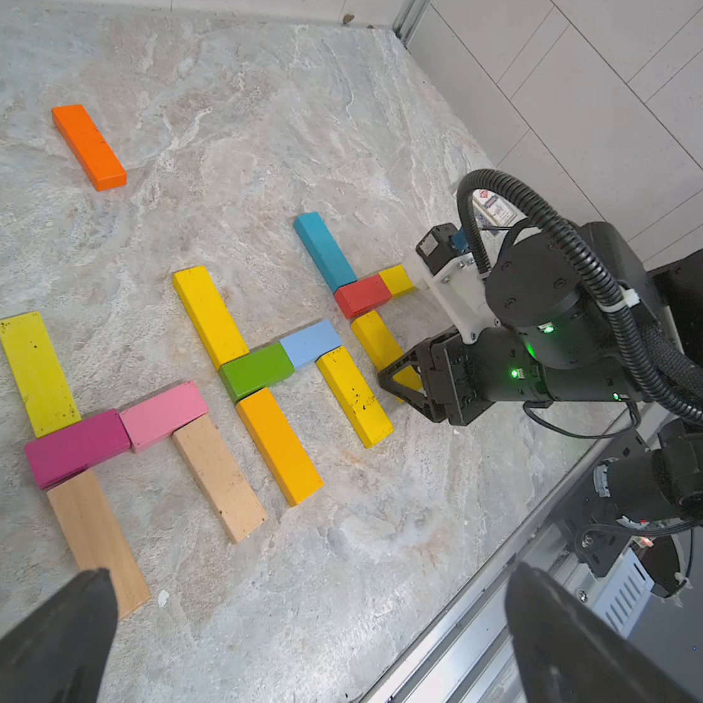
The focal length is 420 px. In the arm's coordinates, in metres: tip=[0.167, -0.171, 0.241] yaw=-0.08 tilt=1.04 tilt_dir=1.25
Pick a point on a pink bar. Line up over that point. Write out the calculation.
Pink bar: at (173, 409)
Where the gripper would land: (181, 596)
Offset right in the picture ≈ -0.024 m
Offset up in the picture ≈ 0.115 m
Picture right, in the arm's axes = (cos(yaw), sin(yaw)) = (cos(-0.08), sin(-0.08)) = (0.997, -0.080)
Picture up, in the arm's axes = (-sin(yaw), cos(yaw)) = (0.080, 0.997)
Move = offset right × picture right + offset up × picture up = -0.024 × (0.997, -0.080) + 0.115 × (0.080, 0.997) = (-0.015, 0.117) m
New position = tip + move = (0.167, -0.171) + (-0.015, 0.117) = (0.152, -0.054) m
Length of the move = √((-0.015)² + 0.117²) = 0.118 m
Already lined up (within 0.02 m)? 0.118 ≥ 0.02, so no
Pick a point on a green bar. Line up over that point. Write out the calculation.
Green bar: at (257, 370)
Where the gripper would land: (181, 596)
Offset right in the picture ≈ 0.038 m
Offset up in the picture ≈ 0.158 m
Picture right, in the arm's axes = (cos(yaw), sin(yaw)) = (cos(-0.08), sin(-0.08)) = (0.997, -0.080)
Picture up, in the arm's axes = (-sin(yaw), cos(yaw)) = (0.080, 0.997)
Move = offset right × picture right + offset up × picture up = 0.038 × (0.997, -0.080) + 0.158 × (0.080, 0.997) = (0.051, 0.154) m
New position = tip + move = (0.167, -0.171) + (0.051, 0.154) = (0.218, -0.017) m
Length of the move = √(0.051² + 0.154²) = 0.162 m
Already lined up (within 0.02 m)? 0.162 ≥ 0.02, so no
